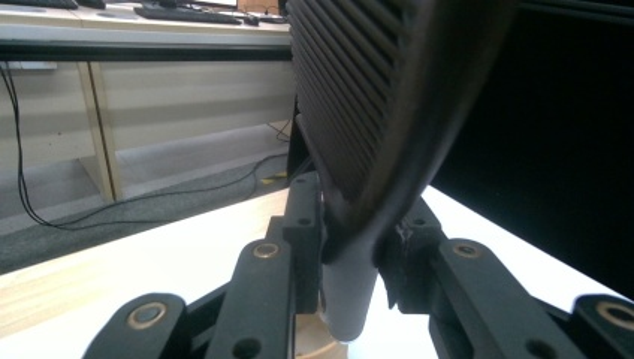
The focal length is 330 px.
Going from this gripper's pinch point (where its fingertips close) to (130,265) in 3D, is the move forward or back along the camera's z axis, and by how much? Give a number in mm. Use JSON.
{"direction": "forward", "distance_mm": 256}

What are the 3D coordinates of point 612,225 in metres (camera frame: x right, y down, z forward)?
(0.647, 0.100, 0.707)

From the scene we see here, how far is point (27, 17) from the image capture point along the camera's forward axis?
91.7 centimetres

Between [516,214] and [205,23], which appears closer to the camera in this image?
[516,214]

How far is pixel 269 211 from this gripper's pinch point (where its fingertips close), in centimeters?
39.0

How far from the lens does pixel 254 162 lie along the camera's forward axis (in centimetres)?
191.8

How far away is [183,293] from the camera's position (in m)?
0.327

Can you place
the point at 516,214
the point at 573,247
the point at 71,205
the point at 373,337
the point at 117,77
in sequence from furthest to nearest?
the point at 71,205 → the point at 117,77 → the point at 516,214 → the point at 573,247 → the point at 373,337

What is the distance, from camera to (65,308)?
1.012 feet

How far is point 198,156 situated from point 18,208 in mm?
759

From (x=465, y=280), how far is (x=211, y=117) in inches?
62.91

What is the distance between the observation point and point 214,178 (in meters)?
1.692

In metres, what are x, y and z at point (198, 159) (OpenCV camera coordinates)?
(-0.640, -0.110, 1.739)

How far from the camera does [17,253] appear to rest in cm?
110.5

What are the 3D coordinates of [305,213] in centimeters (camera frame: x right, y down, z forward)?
(-0.3, 0.9, 8.6)

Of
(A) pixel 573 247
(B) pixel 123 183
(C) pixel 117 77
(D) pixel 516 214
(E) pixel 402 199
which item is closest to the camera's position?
(E) pixel 402 199

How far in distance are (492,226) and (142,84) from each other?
1295 millimetres

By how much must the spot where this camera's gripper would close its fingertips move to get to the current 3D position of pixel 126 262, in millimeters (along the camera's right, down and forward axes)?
(-229, 88, 257)

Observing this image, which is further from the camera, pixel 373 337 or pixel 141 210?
pixel 141 210

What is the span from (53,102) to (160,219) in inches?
22.23

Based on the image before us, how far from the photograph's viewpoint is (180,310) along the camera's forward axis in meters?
0.058

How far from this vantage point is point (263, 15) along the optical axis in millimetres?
1797

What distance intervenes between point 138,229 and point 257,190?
22.93 inches

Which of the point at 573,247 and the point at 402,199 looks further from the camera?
the point at 573,247

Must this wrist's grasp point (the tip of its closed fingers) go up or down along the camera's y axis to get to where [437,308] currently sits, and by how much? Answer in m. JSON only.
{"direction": "down", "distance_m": 0.023}

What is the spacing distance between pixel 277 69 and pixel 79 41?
3.212 ft

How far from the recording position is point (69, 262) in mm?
356
